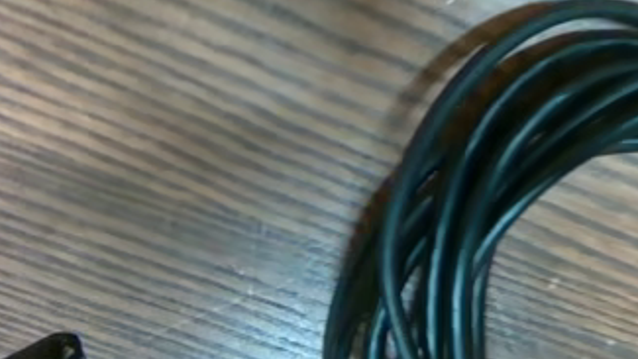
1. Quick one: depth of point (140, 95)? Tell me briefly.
Measured from the camera, point (140, 95) is 0.137 m away.
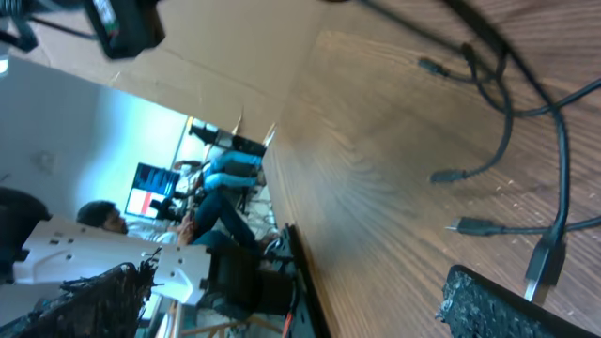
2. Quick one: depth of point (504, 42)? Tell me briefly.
Measured from the camera, point (504, 42) is 0.294 m away.
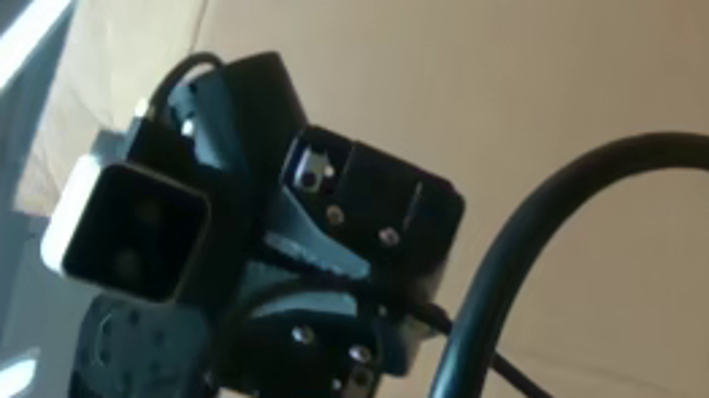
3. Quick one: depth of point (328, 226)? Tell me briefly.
Measured from the camera, point (328, 226) is 0.305 m away.
